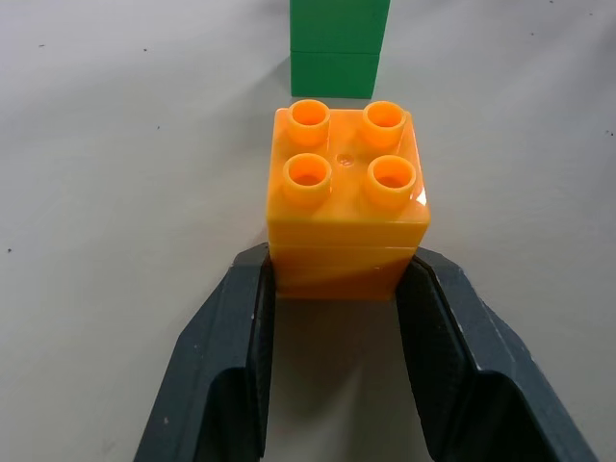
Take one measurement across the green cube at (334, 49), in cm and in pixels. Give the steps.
True size ≈ 3.2 cm
Edges: (290, 49), (380, 49)
Size in pixels = 380 − 290 = 90 px
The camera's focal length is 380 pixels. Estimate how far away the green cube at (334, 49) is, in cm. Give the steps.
Distance = focal length × true size ÷ size in pixels = 380 × 3.2 ÷ 90 = 13.5 cm
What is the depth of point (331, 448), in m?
0.080
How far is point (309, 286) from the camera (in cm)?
9.5
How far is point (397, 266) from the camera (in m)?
0.088
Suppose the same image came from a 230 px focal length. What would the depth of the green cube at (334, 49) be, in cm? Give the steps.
Distance = focal length × true size ÷ size in pixels = 230 × 3.2 ÷ 90 = 8.2 cm
